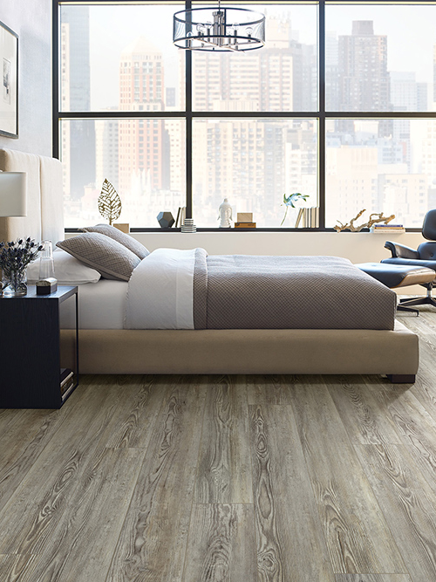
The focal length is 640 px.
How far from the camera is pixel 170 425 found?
274 cm

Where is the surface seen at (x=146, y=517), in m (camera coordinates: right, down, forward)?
(-0.21, 0.67, 1.89)

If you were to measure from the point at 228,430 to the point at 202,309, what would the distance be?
87 cm

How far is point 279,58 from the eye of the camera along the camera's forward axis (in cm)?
682

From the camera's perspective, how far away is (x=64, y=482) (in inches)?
84.4

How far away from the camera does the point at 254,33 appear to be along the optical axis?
14.0ft

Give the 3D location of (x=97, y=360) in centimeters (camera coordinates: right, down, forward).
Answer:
(-63, 36, 335)

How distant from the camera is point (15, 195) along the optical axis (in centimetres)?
324

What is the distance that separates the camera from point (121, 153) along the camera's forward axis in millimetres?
6852

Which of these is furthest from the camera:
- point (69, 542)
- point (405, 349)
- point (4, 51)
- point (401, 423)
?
point (4, 51)

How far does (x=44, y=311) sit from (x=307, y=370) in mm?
1378

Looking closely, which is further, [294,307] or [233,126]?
[233,126]

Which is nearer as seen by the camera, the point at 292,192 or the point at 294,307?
the point at 294,307

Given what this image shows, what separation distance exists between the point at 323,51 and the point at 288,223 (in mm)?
1800

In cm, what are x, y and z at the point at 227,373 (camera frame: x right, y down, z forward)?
(5, 43, 338)

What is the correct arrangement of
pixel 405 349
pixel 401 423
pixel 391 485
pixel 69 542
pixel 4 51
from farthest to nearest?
pixel 4 51, pixel 405 349, pixel 401 423, pixel 391 485, pixel 69 542

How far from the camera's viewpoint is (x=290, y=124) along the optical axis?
22.4ft

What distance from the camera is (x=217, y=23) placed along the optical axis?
415cm

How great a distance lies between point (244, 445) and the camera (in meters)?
2.50

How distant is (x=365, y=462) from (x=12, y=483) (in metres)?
1.24

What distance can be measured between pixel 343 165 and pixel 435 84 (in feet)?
4.09

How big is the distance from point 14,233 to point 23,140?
4.58 feet
